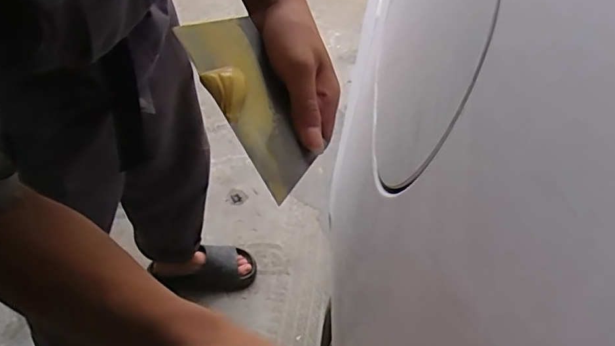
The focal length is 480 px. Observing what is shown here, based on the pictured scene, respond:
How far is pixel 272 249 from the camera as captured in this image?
1.371 metres

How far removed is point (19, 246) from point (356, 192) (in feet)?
0.773

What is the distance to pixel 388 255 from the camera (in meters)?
0.273

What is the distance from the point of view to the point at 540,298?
147 millimetres

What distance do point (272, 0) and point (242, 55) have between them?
57 mm

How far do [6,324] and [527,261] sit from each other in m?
1.322

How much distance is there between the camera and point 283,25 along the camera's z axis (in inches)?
13.77

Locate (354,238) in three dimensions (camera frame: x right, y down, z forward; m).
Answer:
(0.034, 0.047, 0.346)

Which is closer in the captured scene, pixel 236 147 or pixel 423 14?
pixel 423 14

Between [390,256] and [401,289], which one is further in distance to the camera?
[390,256]

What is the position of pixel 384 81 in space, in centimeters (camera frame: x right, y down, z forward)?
(6.2, -7.4, 38.8)

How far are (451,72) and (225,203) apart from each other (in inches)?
50.69

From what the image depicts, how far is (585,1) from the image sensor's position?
0.539 feet

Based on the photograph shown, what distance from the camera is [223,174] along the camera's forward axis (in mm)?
1578

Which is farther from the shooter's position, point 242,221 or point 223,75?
point 242,221

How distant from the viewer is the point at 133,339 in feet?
0.831

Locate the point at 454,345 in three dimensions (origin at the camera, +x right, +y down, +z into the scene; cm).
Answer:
(5.7, 6.7, 18.6)

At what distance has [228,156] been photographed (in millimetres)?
1628

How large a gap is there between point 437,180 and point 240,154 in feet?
4.713

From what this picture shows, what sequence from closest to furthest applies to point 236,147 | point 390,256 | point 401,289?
point 401,289, point 390,256, point 236,147

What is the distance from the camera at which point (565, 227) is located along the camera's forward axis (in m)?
0.147

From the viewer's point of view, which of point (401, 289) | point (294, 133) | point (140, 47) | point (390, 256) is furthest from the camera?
point (140, 47)

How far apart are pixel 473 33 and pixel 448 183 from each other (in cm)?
7.8
